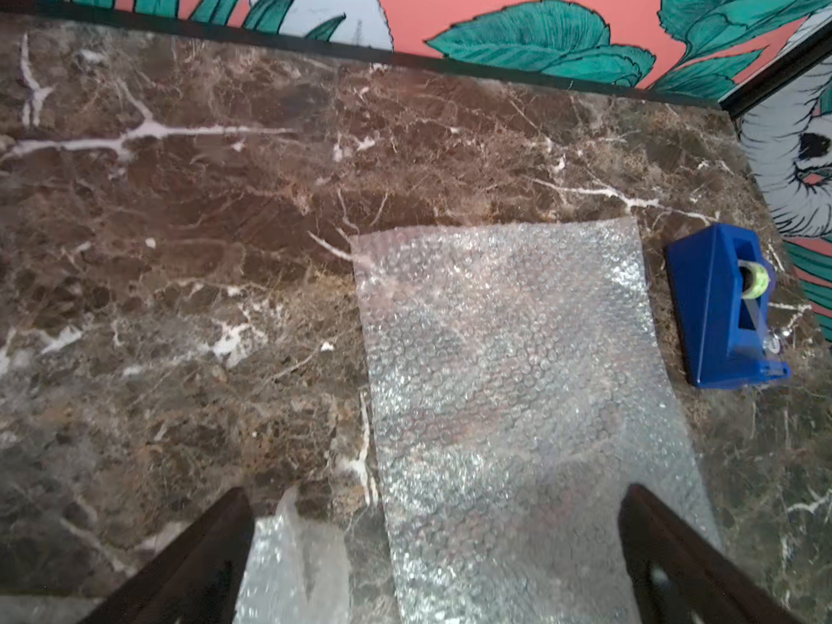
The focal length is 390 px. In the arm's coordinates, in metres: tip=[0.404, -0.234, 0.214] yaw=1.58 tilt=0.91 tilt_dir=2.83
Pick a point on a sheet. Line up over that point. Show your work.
Sheet: pixel (513, 368)
Spot straight below the gripper: (326, 471)
Error right in the image ≈ 0.150 m
Error up in the image ≈ 0.075 m
Image right, in the arm's axes = (cos(yaw), sin(yaw)) = (cos(1.58), sin(1.58)) = (-0.009, 1.000)
Image up, in the arm's axes = (-sin(yaw), cos(yaw)) = (-1.000, -0.009)
Move = error right * image right + error up * image up = 0.150 * (-0.009, 1.000) + 0.075 * (-1.000, -0.009) = (-0.076, 0.149) m
Goal = tip + move = (0.404, -0.234) + (-0.076, 0.149) = (0.328, -0.085) m
Distance to move = sqrt((-0.076)^2 + 0.149^2) = 0.167 m
Lined up before the move (within 0.02 m)? 0.167 >= 0.02, so no
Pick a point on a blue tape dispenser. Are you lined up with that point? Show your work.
Blue tape dispenser: pixel (723, 309)
Spot straight below the gripper: (326, 471)
Error right in the image ≈ 0.360 m
Error up in the image ≈ 0.134 m
Image right, in the arm's axes = (cos(yaw), sin(yaw)) = (cos(1.58), sin(1.58)) = (-0.009, 1.000)
Image up, in the arm's axes = (-sin(yaw), cos(yaw)) = (-1.000, -0.009)
Move = error right * image right + error up * image up = 0.360 * (-0.009, 1.000) + 0.134 * (-1.000, -0.009) = (-0.137, 0.359) m
Goal = tip + move = (0.404, -0.234) + (-0.137, 0.359) = (0.267, 0.125) m
Distance to move = sqrt((-0.137)^2 + 0.359^2) = 0.384 m
Lined up (within 0.02 m)? 0.384 >= 0.02, so no
